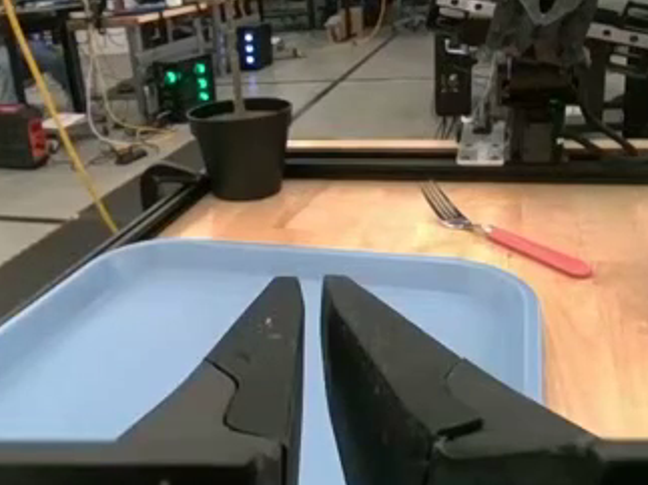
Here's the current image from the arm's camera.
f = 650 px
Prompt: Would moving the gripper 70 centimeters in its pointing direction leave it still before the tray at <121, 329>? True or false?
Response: false

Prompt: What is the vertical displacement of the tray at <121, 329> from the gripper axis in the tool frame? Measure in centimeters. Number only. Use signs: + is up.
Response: -20.3

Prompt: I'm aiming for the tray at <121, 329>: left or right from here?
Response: left

